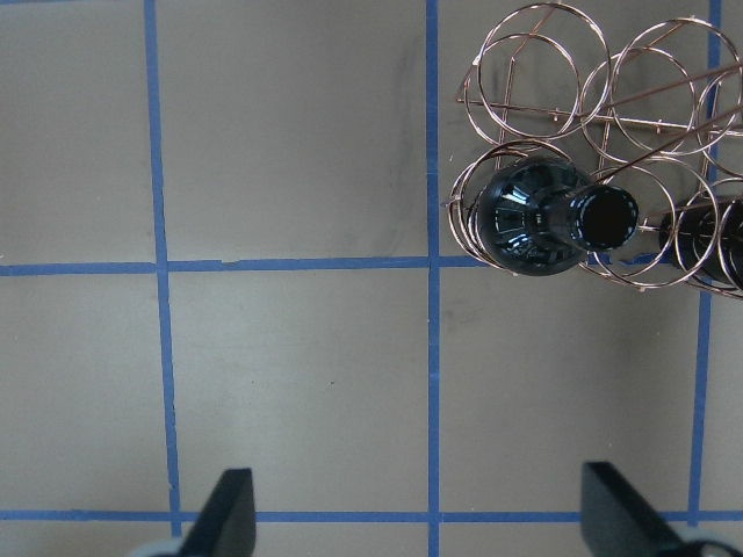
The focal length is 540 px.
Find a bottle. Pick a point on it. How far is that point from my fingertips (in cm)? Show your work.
Where the fingertips would meet: pixel (413, 473), depth ≈ 16.0 cm
Bottle: pixel (542, 215), depth ≈ 27.6 cm
Ahead = object depth − fingertip depth = 27.6 − 16.0 = 11.6 cm
Right of the fingertips ≈ 7.4 cm
Down from the fingertips ≈ -9.0 cm
Total distance = √(ahead² + right² + down²) = √(11.6² + 7.4² + (-9.0)²) = 16.4 cm
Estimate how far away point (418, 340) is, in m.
0.49
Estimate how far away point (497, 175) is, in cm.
32.4
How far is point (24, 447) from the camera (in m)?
0.51
